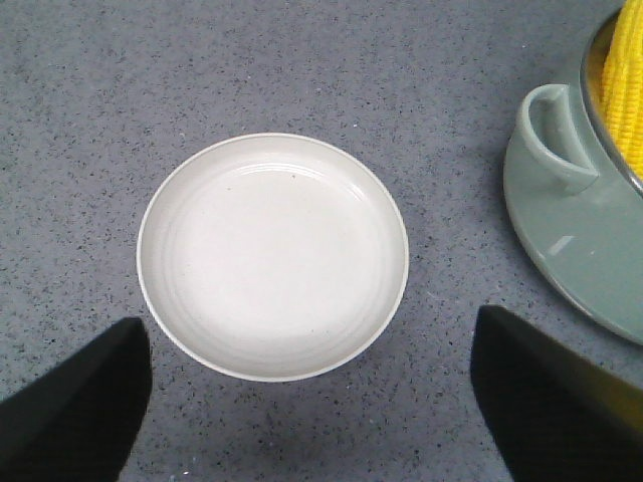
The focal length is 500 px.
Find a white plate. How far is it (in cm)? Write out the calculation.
Position in the image: (273, 246)
Endpoints: (137, 257), (408, 257)
Apparent span = 408 - 137 = 271 px
Actual span ≈ 19.0 cm
Distance from the camera = focal length · actual span / apparent span = 500 · 19.0 / 271 = 35.1 cm
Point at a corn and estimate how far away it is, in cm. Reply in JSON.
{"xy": [621, 95], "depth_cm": 31.7}
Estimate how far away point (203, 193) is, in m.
0.385
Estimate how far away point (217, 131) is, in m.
0.434
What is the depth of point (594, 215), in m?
0.307
